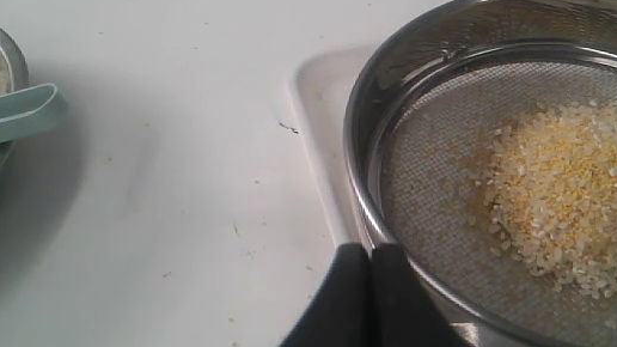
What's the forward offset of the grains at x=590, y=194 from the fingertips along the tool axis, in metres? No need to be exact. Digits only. 0.15
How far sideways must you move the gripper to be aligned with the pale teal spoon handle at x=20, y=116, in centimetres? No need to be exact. left 14
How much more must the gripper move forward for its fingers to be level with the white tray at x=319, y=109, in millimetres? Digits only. 216
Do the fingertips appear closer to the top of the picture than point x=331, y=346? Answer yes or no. yes
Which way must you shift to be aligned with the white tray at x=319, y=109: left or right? left
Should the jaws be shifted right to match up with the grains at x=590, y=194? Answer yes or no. yes
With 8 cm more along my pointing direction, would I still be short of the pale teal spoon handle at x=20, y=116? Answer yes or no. yes
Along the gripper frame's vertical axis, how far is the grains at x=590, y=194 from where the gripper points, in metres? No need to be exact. down 0.05
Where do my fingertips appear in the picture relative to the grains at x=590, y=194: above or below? below
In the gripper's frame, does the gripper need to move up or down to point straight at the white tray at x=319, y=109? down
